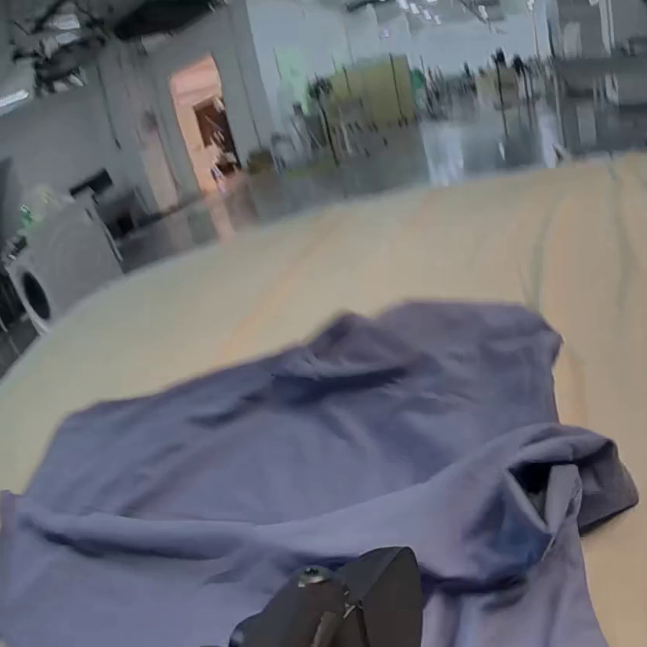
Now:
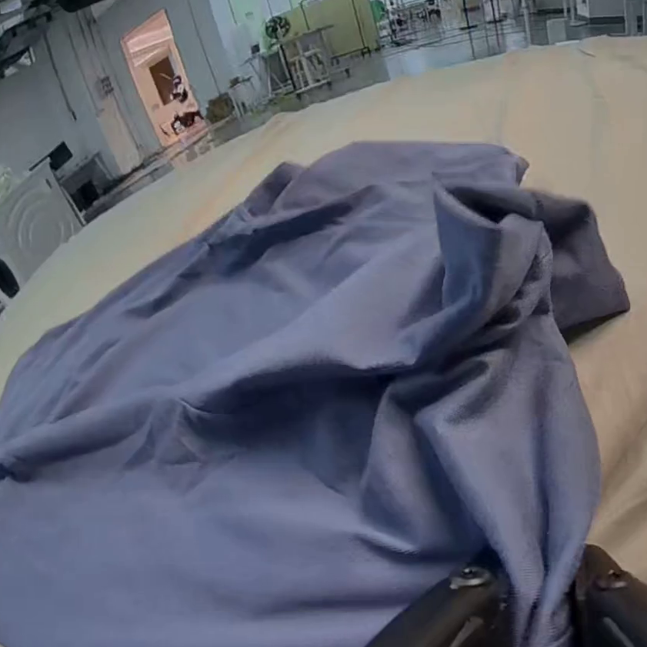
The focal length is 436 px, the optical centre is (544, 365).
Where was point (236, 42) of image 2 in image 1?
[280, 98]
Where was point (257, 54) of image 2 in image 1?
[299, 114]
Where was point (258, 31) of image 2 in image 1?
[302, 91]
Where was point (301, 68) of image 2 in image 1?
[340, 134]
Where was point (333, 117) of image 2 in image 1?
[377, 225]
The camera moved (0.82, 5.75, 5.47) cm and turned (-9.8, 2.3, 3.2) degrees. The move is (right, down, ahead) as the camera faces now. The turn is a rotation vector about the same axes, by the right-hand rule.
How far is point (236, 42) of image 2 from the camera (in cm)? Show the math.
In image 1: (280, 98)
Lens distortion: too large to triangulate
Depth by eye ≈ 396.3 cm
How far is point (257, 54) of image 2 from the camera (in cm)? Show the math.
In image 1: (299, 114)
Lens distortion: too large to triangulate
Depth by eye ≈ 414.5 cm
